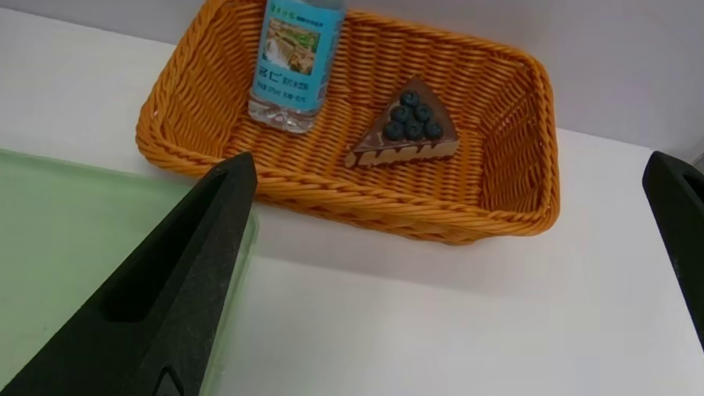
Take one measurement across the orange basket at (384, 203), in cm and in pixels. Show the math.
Real size ≈ 18.6 cm
Edges: (335, 221), (384, 17)
Size in pixels = √((384 − 335)² + (221 − 17)²) = 210 px
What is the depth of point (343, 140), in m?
0.462
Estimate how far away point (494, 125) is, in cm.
47.8
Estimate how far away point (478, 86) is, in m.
0.471
